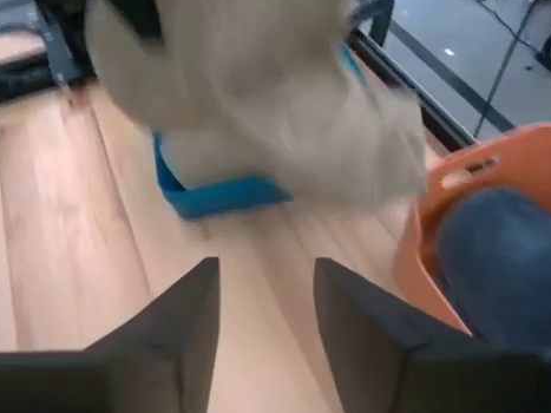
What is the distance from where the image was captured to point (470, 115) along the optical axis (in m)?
1.689

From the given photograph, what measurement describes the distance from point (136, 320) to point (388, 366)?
4.5 cm

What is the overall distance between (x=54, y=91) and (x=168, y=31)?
1.498 ft

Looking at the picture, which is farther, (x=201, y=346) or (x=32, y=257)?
(x=32, y=257)

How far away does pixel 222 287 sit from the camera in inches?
15.29

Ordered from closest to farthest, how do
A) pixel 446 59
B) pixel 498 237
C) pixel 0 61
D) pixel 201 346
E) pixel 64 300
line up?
1. pixel 201 346
2. pixel 498 237
3. pixel 64 300
4. pixel 0 61
5. pixel 446 59

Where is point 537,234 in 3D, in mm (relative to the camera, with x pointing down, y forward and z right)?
(23, 338, 214)

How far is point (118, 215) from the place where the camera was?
42.8cm

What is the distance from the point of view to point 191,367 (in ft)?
0.209

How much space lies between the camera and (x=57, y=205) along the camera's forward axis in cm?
43.1

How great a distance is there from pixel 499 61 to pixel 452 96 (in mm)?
350

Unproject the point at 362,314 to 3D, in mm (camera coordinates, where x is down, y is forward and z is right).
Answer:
(21, 77, 17)

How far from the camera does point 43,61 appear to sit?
0.547 metres

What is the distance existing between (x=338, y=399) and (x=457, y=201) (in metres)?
0.217

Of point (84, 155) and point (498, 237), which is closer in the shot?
point (498, 237)

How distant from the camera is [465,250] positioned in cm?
34.8

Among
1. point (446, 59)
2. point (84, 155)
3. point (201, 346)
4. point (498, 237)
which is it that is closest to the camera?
point (201, 346)

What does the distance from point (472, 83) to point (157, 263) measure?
1824mm

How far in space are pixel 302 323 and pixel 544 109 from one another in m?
1.805

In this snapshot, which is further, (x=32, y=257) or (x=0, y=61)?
(x=0, y=61)

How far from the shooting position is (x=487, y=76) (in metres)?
1.823

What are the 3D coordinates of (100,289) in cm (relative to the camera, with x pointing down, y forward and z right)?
(8.7, 38.0, -18.2)

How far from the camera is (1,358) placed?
0.032 meters
